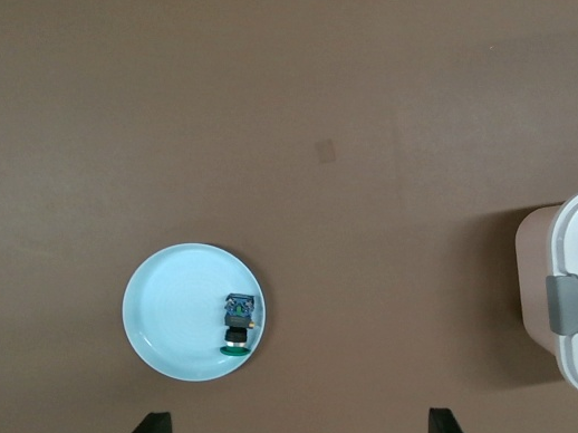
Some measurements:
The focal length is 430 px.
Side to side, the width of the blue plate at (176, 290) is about 18.6 centimeters.
